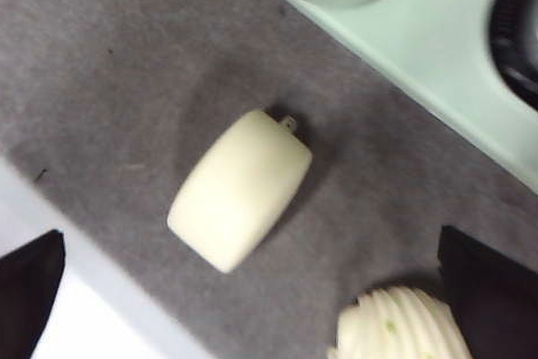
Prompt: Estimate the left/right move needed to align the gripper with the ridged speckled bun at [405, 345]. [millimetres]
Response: Right 55 millimetres.

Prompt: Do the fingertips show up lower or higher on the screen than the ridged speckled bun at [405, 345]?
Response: Higher.

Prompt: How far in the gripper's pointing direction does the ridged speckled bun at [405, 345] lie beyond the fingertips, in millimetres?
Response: 43 millimetres.

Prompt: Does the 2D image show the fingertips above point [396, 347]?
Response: Yes.

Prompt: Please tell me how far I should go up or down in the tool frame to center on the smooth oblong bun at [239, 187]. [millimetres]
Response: Down 20 millimetres.

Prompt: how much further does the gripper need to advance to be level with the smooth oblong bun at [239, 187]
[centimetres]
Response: 6.6 centimetres.

